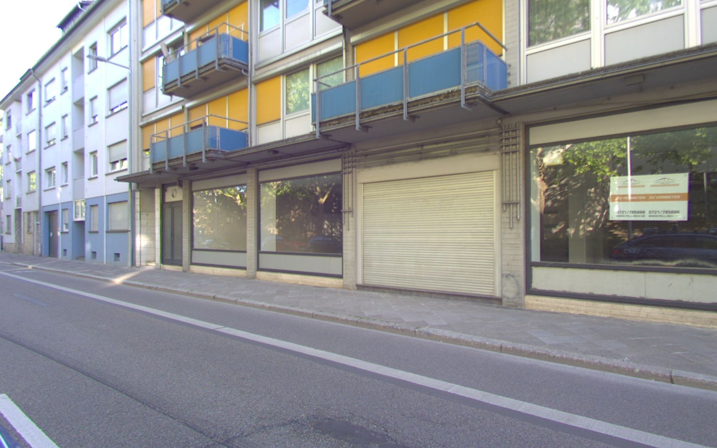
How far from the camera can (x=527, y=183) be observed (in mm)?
8053

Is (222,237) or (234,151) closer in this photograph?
(234,151)

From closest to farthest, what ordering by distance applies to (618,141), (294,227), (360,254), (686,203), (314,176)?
(686,203), (618,141), (360,254), (314,176), (294,227)

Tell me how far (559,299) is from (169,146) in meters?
12.0

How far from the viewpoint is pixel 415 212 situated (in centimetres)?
952

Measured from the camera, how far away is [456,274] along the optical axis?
8849mm

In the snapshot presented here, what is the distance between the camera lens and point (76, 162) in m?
24.0

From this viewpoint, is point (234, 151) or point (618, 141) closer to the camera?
point (618, 141)

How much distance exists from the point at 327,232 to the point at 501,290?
547 inches

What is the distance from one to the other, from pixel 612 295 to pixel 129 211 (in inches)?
705

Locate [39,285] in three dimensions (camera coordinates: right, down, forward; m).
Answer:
(-10.30, 1.94, 13.09)

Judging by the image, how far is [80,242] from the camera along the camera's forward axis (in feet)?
79.0

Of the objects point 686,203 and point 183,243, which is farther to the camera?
point 183,243

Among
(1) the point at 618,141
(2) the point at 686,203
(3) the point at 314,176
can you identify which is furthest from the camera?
(3) the point at 314,176

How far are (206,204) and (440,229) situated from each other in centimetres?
1030

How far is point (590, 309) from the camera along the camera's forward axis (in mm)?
7341

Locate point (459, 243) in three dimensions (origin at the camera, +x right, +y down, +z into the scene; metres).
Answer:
(2.06, 0.38, 8.84)

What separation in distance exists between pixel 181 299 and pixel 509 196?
8027 millimetres

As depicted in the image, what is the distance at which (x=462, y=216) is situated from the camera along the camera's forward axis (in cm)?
882

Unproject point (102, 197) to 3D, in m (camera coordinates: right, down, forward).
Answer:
(-12.93, -1.29, 20.68)

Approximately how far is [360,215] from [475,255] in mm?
3038

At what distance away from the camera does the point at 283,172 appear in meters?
12.3

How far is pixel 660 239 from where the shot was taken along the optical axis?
60.1 feet
